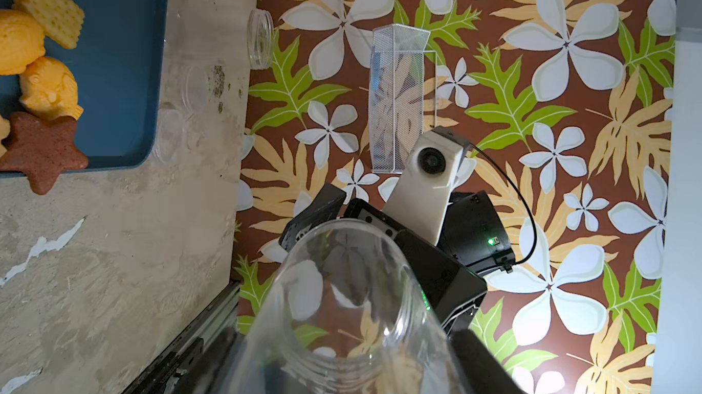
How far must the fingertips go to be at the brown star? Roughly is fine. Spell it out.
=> Two hundred forty-nine millimetres
